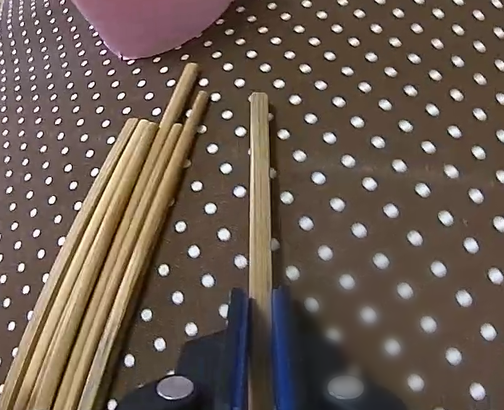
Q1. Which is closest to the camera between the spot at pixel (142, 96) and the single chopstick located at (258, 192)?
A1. Of the single chopstick located at (258, 192) and the spot at pixel (142, 96), the one nearer the lens is the single chopstick located at (258, 192).

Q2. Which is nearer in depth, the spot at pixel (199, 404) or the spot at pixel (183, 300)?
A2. Of the two, the spot at pixel (199, 404) and the spot at pixel (183, 300), the one nearest the camera is the spot at pixel (199, 404).

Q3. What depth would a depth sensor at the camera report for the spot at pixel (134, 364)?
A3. The depth of the spot at pixel (134, 364) is 13.4 centimeters.

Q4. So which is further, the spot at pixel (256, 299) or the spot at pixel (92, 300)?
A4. Depth comparison of the spot at pixel (256, 299) and the spot at pixel (92, 300): the farther is the spot at pixel (92, 300).

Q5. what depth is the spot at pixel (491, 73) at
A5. The spot at pixel (491, 73) has a depth from the camera of 14.4 centimeters.

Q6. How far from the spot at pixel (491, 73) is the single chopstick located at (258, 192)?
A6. The distance from the single chopstick located at (258, 192) to the spot at pixel (491, 73) is 9.8 centimeters.

